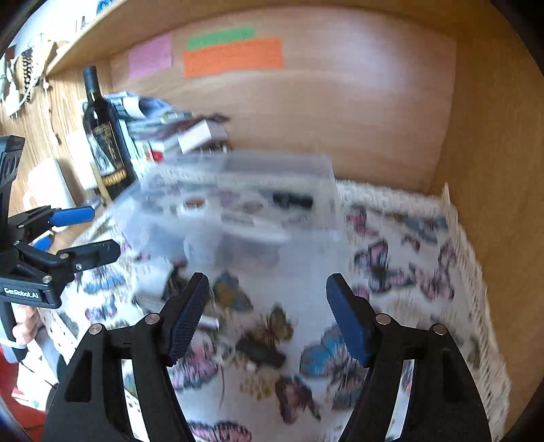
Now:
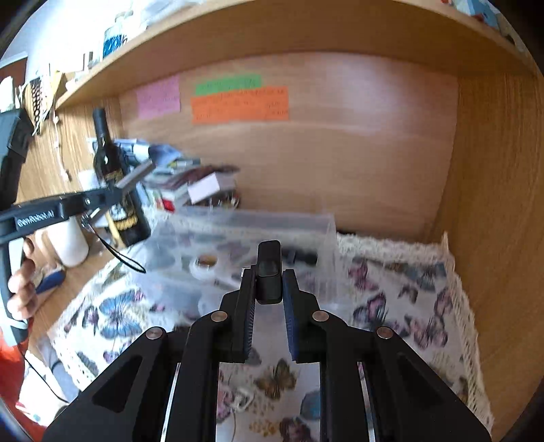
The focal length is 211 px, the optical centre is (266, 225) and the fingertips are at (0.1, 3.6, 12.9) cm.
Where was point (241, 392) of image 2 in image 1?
[224, 342]
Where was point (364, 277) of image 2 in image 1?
[364, 224]
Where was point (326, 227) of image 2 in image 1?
[321, 172]
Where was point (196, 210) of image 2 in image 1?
[186, 158]
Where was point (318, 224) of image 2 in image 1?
[313, 169]
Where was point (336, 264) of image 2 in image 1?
[334, 207]
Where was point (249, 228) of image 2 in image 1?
[241, 175]
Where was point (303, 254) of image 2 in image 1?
[297, 198]
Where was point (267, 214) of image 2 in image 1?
[260, 158]
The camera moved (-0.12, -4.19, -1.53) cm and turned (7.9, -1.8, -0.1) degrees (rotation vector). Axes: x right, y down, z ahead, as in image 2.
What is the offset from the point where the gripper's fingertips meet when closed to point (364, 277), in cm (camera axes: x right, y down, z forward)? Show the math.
Same point in image 1: (364, 224)
Lens distortion: too large to triangulate
Estimated depth ≈ 28.4 cm
Right of the camera ≈ 14.7 cm
Down from the camera ≈ 7.8 cm
Offset = (right, down, depth) − fingertips = (14.7, 7.8, 28.4) − (0.1, 3.6, 12.9) = (14.6, 4.2, 15.5) cm
If I closed now, would that point be between the fingertips? no
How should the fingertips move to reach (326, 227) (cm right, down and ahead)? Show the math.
Same point in image 1: (321, 172)
Lens distortion: too large to triangulate
Estimated depth ≈ 31.5 cm
Right of the camera = (x − centre x) × depth ÷ focal length = (326 − 266) × 31.5 ÷ 211 = 9.0 cm
Down from the camera = (y − centre y) × depth ÷ focal length = (227 − 225) × 31.5 ÷ 211 = 0.3 cm
Offset = (right, down, depth) − fingertips = (9.0, 0.3, 31.5) − (0.1, 3.6, 12.9) = (8.9, -3.3, 18.6) cm
If I closed now, would that point be between the fingertips? no
